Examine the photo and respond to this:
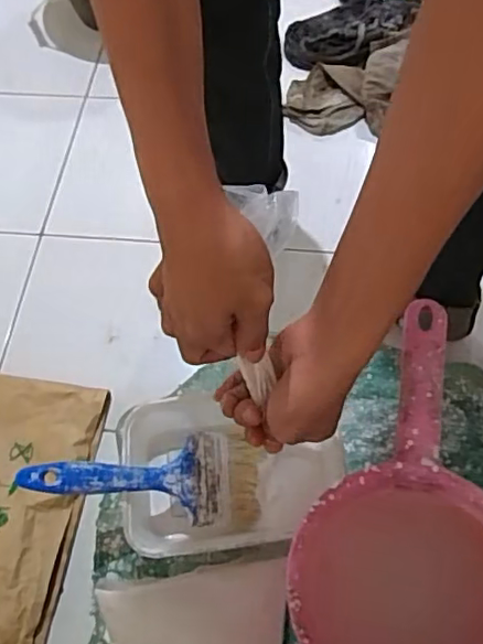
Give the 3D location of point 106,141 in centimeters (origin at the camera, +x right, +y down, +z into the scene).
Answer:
(-22.1, -29.5, 103.0)

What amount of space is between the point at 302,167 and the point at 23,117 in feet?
1.826

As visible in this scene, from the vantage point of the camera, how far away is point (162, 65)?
31.8 cm

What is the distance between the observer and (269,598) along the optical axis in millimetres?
455

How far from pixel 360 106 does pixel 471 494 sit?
0.794 meters

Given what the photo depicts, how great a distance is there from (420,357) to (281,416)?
104mm

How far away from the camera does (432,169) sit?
0.303 metres

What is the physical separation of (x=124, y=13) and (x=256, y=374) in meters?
0.232

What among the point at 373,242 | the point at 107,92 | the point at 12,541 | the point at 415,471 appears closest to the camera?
the point at 373,242

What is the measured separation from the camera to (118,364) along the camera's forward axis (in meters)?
0.875

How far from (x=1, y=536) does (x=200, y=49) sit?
625mm

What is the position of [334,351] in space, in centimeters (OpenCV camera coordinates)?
(5.6, 1.8, 37.7)

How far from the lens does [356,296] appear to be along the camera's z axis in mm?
361

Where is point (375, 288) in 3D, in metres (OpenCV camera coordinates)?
(0.076, -0.019, 0.355)

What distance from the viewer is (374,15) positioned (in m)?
1.096

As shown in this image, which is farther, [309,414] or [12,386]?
[12,386]

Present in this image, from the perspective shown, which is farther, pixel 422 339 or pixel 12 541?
pixel 12 541

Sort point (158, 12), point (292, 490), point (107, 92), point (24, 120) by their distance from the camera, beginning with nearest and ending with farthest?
point (158, 12)
point (292, 490)
point (107, 92)
point (24, 120)

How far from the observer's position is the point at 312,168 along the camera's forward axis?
1.043m

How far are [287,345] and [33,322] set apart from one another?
2.092ft

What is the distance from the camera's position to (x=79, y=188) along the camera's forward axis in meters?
1.012

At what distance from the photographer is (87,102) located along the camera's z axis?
1088mm

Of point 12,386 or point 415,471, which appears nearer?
point 415,471
